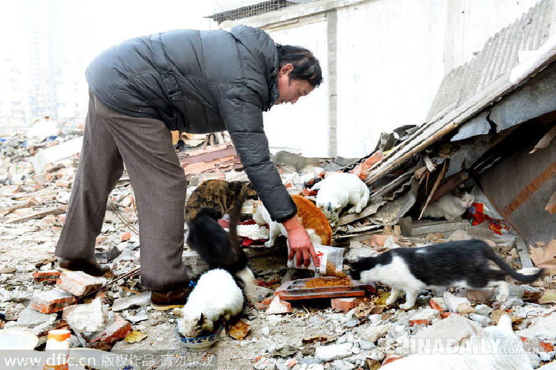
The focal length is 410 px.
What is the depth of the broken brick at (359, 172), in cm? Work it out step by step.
Edges: (352, 169), (366, 178)
True size ≈ 21.2 cm
Size in the image = √((366 − 352)² + (178 − 169)²) = 17 px
Distance = focal length × true size ÷ size in the image = 410 × 21.2 ÷ 17 = 511.3 cm
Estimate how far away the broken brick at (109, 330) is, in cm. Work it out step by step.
Edges: (90, 342), (118, 315)
True size ≈ 26.4 cm
Size in the image = √((118 − 90)² + (342 − 315)²) = 39 px
Distance = focal length × true size ÷ size in the image = 410 × 26.4 ÷ 39 = 277.5 cm
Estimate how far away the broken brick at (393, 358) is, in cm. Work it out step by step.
Edges: (381, 364), (401, 356)
True size ≈ 11.1 cm
Size in the image = √((401 − 381)² + (364 − 356)²) = 22 px
Distance = focal length × true size ÷ size in the image = 410 × 11.1 ÷ 22 = 206.9 cm
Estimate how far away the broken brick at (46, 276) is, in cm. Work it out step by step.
Edges: (32, 276), (59, 275)
True size ≈ 23.8 cm
Size in the image = √((59 − 32)² + (276 − 275)²) = 27 px
Distance = focal length × true size ÷ size in the image = 410 × 23.8 ÷ 27 = 361.4 cm
